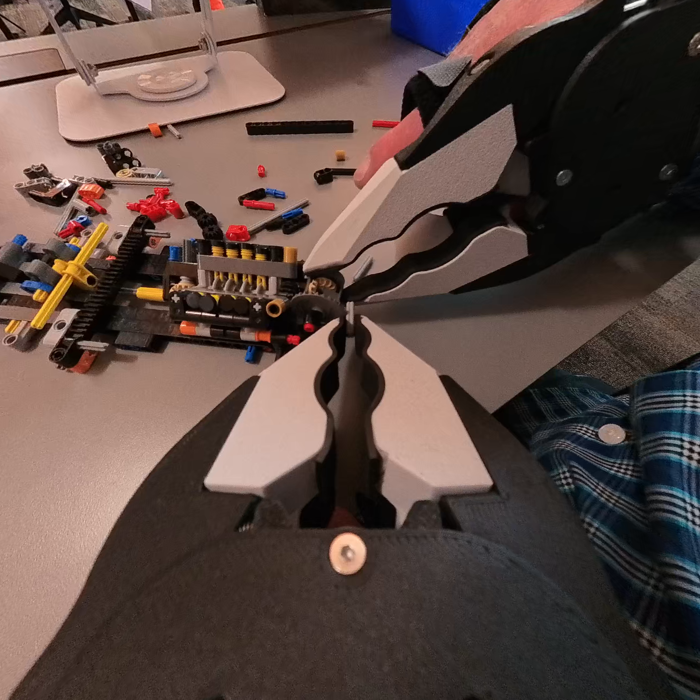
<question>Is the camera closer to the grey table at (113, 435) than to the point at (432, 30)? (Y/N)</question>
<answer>Y</answer>
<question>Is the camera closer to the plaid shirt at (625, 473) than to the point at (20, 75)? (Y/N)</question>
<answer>Y</answer>
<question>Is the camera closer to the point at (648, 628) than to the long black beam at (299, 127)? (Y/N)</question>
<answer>Y</answer>
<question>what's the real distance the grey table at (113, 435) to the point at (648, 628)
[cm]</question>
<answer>21 cm</answer>
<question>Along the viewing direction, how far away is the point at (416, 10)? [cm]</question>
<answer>39 cm</answer>
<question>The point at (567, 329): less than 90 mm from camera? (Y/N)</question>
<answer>N</answer>
